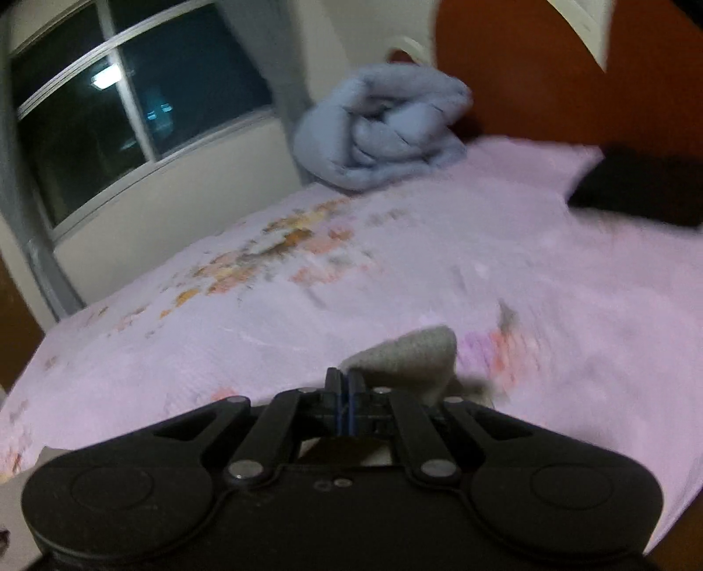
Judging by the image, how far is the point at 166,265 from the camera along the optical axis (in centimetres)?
108.6

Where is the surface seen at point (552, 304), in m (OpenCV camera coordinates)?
(0.202, 0.002, 0.279)

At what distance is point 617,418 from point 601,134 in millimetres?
698

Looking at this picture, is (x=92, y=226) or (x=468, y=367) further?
(x=92, y=226)

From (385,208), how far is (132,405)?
1.978 feet

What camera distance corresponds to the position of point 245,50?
129.2 cm

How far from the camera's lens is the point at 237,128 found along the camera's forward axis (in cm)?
152.1

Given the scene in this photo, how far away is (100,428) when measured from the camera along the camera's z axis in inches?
13.84

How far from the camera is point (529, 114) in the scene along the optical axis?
0.67 metres

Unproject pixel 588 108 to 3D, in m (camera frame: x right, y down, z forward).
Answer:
(0.546, -0.441, 0.491)

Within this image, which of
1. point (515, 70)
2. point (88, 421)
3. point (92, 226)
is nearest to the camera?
point (88, 421)

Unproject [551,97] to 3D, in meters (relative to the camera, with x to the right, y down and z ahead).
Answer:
(0.498, -0.504, 0.568)

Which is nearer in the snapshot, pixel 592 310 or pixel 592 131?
pixel 592 310

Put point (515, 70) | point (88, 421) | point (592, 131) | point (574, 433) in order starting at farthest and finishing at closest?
1. point (515, 70)
2. point (592, 131)
3. point (88, 421)
4. point (574, 433)

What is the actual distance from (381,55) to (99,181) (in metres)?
1.65

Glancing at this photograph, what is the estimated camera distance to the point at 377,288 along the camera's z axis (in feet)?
1.35

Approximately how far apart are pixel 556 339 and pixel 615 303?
8.6cm

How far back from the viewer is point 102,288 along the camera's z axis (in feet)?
4.91

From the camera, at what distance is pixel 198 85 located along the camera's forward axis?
54.17 inches

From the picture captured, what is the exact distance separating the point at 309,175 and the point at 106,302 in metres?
1.19

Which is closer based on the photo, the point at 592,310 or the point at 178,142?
the point at 592,310

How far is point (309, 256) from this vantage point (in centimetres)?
58.7

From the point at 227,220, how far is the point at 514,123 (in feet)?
4.76
